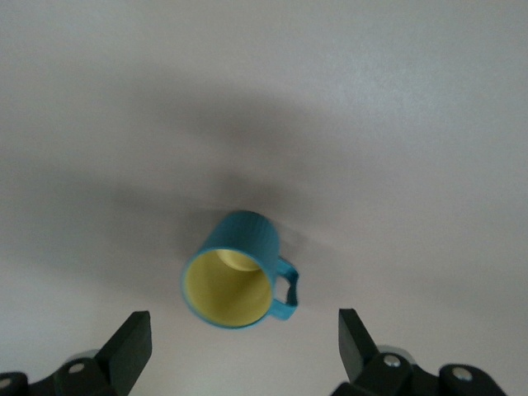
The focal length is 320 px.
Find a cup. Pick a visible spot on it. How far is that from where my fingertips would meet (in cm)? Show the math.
Where the fingertips would meet: at (245, 315), depth ≈ 16.4 cm
Cup: at (229, 276), depth ≈ 35.5 cm
Forward = object depth - fingertip depth = 35.5 - 16.4 = 19.1 cm
Right of the fingertips ≈ -3.0 cm
Down from the fingertips ≈ 2.6 cm
Total distance = sqrt(forward^2 + right^2 + down^2) = sqrt(19.1^2 + (-3.0)^2 + 2.6^2) = 19.5 cm
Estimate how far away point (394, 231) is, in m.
0.337
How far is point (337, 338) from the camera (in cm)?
38.7
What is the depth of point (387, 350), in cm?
37.9
